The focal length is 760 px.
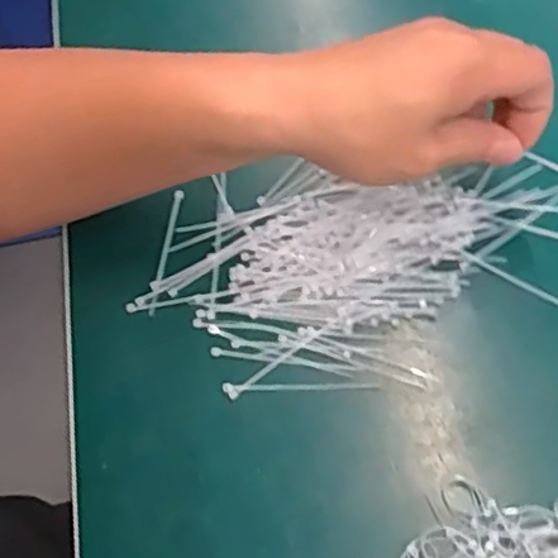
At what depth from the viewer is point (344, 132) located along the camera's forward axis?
0.33 meters

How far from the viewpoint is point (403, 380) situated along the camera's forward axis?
0.39 meters

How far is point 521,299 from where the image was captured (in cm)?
39.9

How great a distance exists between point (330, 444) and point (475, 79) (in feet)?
0.61

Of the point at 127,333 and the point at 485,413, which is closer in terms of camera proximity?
the point at 485,413

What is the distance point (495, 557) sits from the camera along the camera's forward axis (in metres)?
0.34

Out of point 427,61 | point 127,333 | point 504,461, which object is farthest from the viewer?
point 127,333

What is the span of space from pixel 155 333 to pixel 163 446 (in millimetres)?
61

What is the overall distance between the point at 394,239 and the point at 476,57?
12.4 centimetres

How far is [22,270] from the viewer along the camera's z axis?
4.309 feet

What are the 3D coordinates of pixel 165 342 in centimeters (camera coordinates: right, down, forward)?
(-5.9, 3.3, 40.9)

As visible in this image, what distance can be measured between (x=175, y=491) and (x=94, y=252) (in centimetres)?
14.3

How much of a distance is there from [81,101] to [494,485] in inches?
10.20

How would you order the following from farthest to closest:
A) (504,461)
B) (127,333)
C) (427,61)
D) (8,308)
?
1. (8,308)
2. (127,333)
3. (504,461)
4. (427,61)

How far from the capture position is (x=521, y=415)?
14.52 inches

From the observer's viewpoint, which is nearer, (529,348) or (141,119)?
(141,119)

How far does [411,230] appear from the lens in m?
0.42

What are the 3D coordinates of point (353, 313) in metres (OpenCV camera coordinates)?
(0.040, 0.018, 0.402)

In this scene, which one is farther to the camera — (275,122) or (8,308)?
(8,308)

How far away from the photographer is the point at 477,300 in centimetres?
40.1

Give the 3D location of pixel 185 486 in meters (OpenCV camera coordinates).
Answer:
(-0.044, 0.099, 0.373)

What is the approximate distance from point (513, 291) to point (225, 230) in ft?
0.53

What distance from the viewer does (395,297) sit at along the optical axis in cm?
40.3
